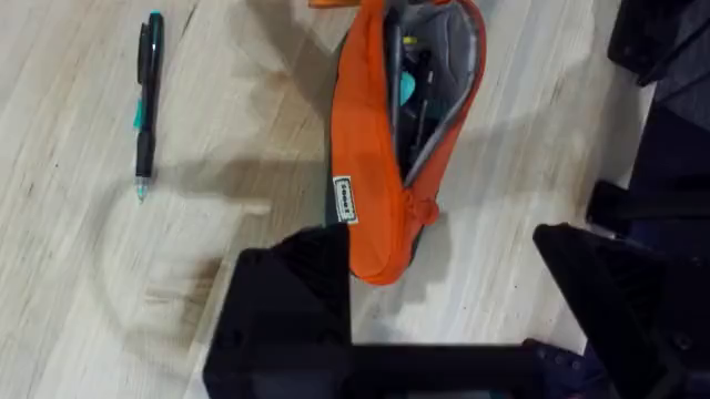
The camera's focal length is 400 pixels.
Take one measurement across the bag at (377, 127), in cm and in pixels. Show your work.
True size ≈ 9.6 cm
Endpoints: (330, 113), (451, 151)
Size in the image = √((451 − 330)² + (151 − 113)²) = 127 px
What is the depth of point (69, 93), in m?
0.305
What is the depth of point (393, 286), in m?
0.359
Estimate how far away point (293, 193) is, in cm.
34.1
